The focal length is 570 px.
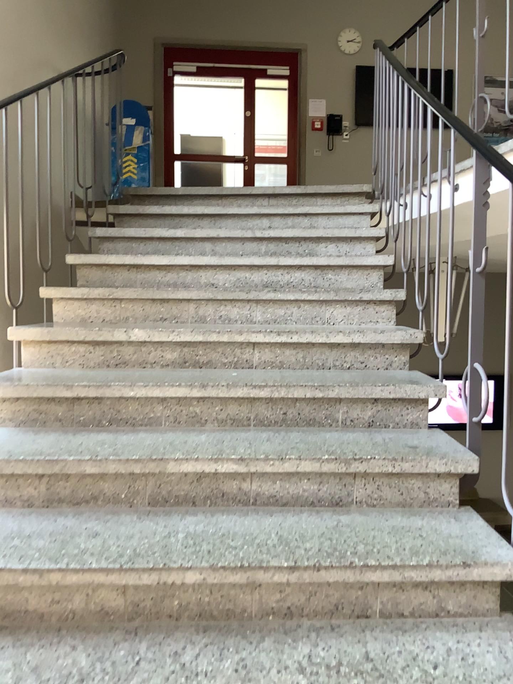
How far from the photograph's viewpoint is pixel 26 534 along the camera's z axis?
4.89 feet

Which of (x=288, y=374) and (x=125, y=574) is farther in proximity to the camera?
(x=288, y=374)

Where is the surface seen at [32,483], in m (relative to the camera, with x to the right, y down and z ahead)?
(-0.65, 0.43, 1.64)

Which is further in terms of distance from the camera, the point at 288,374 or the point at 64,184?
the point at 64,184

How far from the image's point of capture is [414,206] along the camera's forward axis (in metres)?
2.36

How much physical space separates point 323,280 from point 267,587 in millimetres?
1633

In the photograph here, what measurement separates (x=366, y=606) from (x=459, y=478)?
53 centimetres

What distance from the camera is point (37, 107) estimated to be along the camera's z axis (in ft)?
10.3

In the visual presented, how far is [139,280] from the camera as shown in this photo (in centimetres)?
284

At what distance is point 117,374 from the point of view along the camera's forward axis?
6.80 feet

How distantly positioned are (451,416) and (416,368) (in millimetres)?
375

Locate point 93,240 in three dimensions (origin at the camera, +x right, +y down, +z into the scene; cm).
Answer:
(-88, -51, 309)

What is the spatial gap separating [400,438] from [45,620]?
1071mm

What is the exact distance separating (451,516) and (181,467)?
0.79 meters

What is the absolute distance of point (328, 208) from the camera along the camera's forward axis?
10.8 ft

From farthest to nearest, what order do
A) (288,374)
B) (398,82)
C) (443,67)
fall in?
(443,67) → (398,82) → (288,374)

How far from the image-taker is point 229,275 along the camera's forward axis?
2.80 metres

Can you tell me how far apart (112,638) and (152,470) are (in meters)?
0.45

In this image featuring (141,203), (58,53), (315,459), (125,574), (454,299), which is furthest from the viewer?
(58,53)

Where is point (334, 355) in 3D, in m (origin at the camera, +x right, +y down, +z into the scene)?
(0.30, 0.08, 2.20)

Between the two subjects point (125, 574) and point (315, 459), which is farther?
point (315, 459)

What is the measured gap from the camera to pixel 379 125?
298 centimetres

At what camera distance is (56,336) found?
7.36ft
